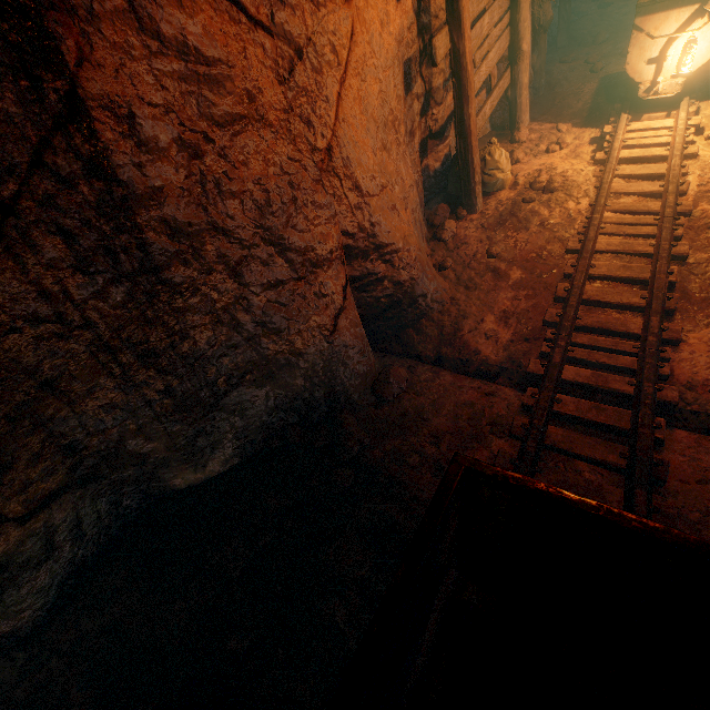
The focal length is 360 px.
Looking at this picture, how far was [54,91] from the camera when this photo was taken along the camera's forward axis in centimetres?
173

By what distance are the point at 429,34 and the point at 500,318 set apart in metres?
3.57

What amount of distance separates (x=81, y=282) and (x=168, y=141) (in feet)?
3.27

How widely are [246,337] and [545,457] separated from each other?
2705mm

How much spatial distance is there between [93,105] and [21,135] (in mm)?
370

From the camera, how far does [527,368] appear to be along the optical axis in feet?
11.8

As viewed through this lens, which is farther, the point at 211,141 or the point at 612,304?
the point at 612,304

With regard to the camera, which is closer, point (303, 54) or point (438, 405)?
point (303, 54)

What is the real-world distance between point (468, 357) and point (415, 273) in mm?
1194

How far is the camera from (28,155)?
1735 millimetres

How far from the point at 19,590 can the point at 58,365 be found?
150 centimetres

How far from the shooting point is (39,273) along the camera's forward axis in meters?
1.92

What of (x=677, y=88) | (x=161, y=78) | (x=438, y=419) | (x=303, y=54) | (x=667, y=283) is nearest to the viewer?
(x=161, y=78)

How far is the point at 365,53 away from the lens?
3.32 m

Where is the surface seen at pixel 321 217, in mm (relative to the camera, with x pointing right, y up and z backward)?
(-306, 1238, -3207)

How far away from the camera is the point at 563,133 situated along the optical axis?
629cm

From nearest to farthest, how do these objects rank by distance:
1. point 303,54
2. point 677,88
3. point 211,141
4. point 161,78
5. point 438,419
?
point 161,78, point 211,141, point 303,54, point 438,419, point 677,88

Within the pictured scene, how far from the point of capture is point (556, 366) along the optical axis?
11.2ft

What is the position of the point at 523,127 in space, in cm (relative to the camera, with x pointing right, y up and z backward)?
(308, 417, -650)

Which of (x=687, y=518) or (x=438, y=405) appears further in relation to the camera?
(x=438, y=405)

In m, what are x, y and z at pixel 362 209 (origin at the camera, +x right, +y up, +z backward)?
(0.07, 1.46, -3.56)

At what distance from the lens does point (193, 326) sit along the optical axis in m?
2.76

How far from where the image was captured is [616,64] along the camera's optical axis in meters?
6.77
